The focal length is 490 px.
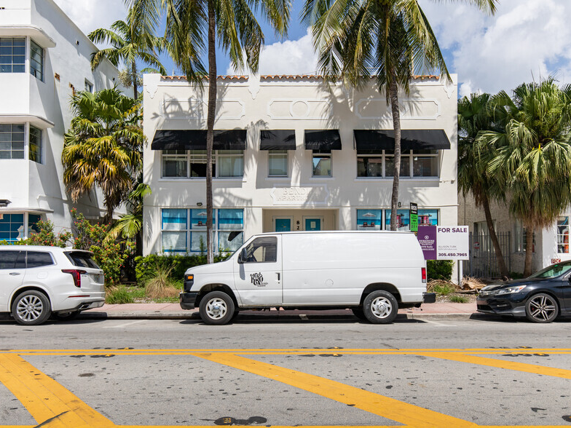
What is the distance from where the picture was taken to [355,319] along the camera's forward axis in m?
11.7

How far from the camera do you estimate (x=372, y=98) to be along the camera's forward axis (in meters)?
18.1

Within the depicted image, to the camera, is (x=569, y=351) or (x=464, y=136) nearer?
(x=569, y=351)

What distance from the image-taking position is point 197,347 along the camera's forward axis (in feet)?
27.1

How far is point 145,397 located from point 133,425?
2.73 feet

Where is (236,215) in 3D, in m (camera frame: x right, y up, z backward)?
(-1.83, -0.04, -18.05)

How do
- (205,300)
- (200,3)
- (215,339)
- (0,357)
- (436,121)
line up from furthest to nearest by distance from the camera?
(436,121), (200,3), (205,300), (215,339), (0,357)

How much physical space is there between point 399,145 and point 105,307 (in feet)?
33.4

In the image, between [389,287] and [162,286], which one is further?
[162,286]

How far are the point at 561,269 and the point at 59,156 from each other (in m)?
17.2

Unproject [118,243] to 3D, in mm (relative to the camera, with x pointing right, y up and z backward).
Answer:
(-6047, -1067, -17502)

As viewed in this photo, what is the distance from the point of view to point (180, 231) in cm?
1796

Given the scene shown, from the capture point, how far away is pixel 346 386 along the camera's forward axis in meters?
5.80

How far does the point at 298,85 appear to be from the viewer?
710 inches

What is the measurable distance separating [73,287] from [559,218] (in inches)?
646

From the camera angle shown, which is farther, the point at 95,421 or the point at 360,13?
the point at 360,13

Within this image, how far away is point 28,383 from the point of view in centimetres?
593

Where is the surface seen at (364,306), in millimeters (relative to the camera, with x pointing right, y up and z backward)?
(1749, -2056, -10756)

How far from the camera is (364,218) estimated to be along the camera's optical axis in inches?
709

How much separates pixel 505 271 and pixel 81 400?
16764 millimetres

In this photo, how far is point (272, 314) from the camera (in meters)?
12.4

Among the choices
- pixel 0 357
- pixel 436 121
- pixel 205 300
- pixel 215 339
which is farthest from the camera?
pixel 436 121

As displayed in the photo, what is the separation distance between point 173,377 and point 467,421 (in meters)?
3.54
